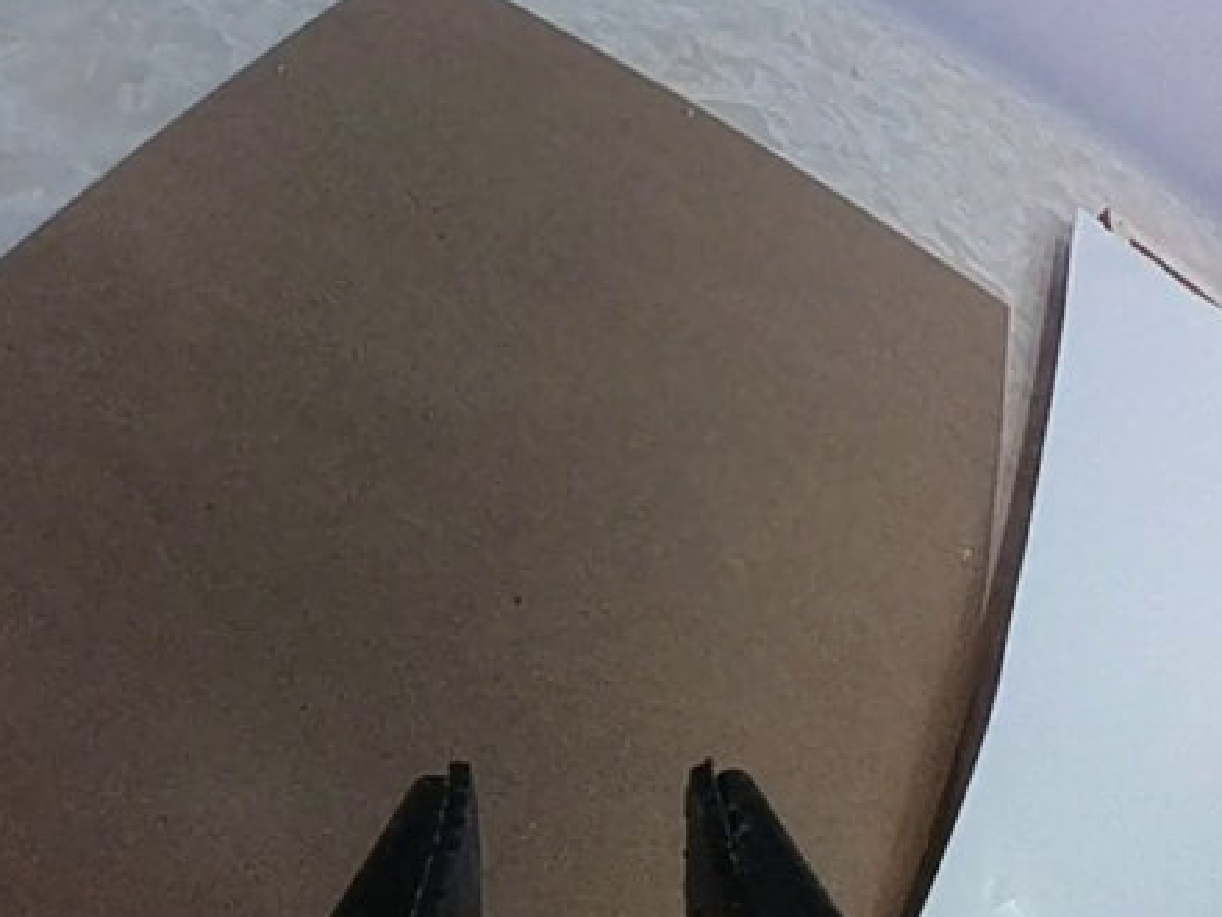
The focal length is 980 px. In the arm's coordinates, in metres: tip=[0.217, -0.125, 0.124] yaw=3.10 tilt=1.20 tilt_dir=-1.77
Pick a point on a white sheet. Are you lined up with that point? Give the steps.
White sheet: at (1212, 804)
Spot straight below the gripper: (373, 914)
Error right in the picture ≈ 0.288 m
Error up in the picture ≈ 0.020 m
Picture right, in the arm's axes = (cos(yaw), sin(yaw)) = (cos(3.10), sin(3.10)) = (-0.999, 0.042)
Picture up, in the arm's axes = (-sin(yaw), cos(yaw)) = (-0.042, -0.999)
Move = error right × picture right + error up × picture up = 0.288 × (-0.999, 0.042) + 0.020 × (-0.042, -0.999) = (-0.289, -0.008) m
Target = tip + move = (0.217, -0.125) + (-0.289, -0.008) = (-0.072, -0.133) m
Length of the move = √((-0.289)² + (-0.008)²) = 0.289 m
Lined up (within 0.02 m)? 0.289 ≥ 0.02, so no
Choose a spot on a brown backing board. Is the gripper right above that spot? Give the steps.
Brown backing board: at (451, 407)
Spot straight below the gripper: (373, 914)
Error right in the picture ≈ 0.010 m
Error up in the picture ≈ 0.134 m
Picture right, in the arm's axes = (cos(yaw), sin(yaw)) = (cos(3.10), sin(3.10)) = (-0.999, 0.042)
Picture up, in the arm's axes = (-sin(yaw), cos(yaw)) = (-0.042, -0.999)
Move = error right × picture right + error up × picture up = 0.010 × (-0.999, 0.042) + 0.134 × (-0.042, -0.999) = (-0.016, -0.133) m
Target = tip + move = (0.217, -0.125) + (-0.016, -0.133) = (0.201, -0.258) m
Length of the move = √((-0.016)² + (-0.133)²) = 0.134 m
Lined up (within 0.02 m)? 0.134 ≥ 0.02, so no
